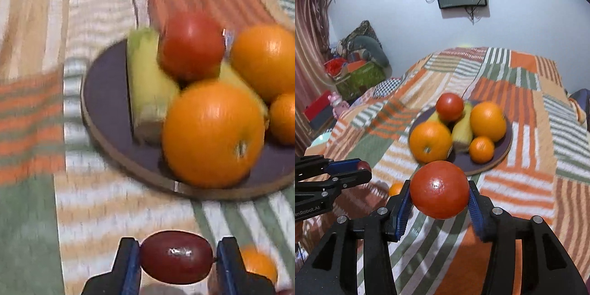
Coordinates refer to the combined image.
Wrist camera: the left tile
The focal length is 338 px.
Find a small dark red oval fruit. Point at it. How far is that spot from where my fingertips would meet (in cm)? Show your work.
Where the fingertips would meet: pixel (180, 250), depth ≈ 13.1 cm
Small dark red oval fruit: pixel (176, 256), depth ≈ 11.4 cm
Ahead = object depth - fingertip depth = 11.4 - 13.1 = -1.7 cm
Right of the fingertips ≈ -0.1 cm
Down from the fingertips ≈ -0.2 cm
Straight-line distance = sqrt(ahead^2 + right^2 + down^2) = sqrt((-1.7)^2 + (-0.1)^2 + (-0.2)^2) = 1.7 cm
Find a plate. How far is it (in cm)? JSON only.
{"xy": [105, 132], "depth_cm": 22.4}
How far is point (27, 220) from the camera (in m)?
0.190
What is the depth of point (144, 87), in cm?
23.1
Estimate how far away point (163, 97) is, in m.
0.225
